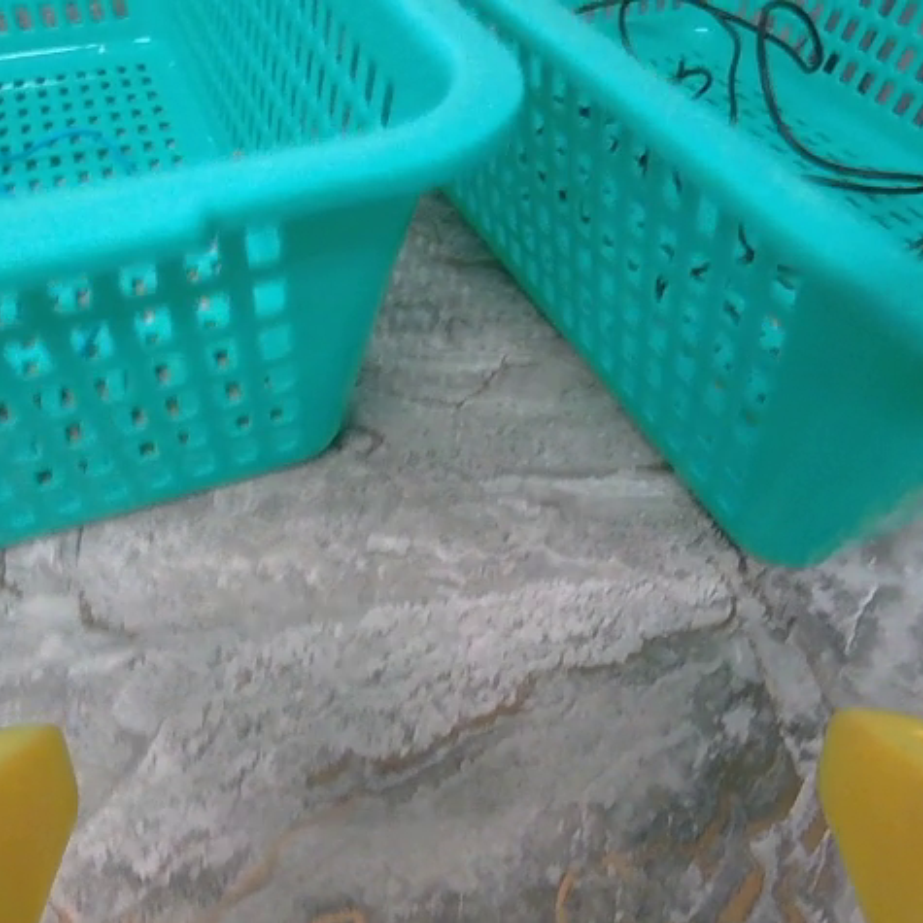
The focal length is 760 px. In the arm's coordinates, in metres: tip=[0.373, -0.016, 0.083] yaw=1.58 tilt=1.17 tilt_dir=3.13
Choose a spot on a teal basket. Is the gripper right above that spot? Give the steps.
Teal basket: at (834, 383)
Going straight down, the gripper lands at: (434, 889)
Offset right in the picture ≈ 0.066 m
Offset up in the picture ≈ 0.056 m
Picture right, in the arm's axes = (cos(yaw), sin(yaw)) = (cos(1.58), sin(1.58)) = (-0.009, 1.000)
Picture up, in the arm's axes = (-sin(yaw), cos(yaw)) = (-1.000, -0.009)
Move = offset right * picture right + offset up * picture up = 0.066 * (-0.009, 1.000) + 0.056 * (-1.000, -0.009) = (-0.057, 0.065) m
Target = tip + move = (0.373, -0.016) + (-0.057, 0.065) = (0.316, 0.049) m
Length of the move = sqrt((-0.057)^2 + 0.065^2) = 0.086 m
Lined up (within 0.02 m)? 0.086 >= 0.02, so no
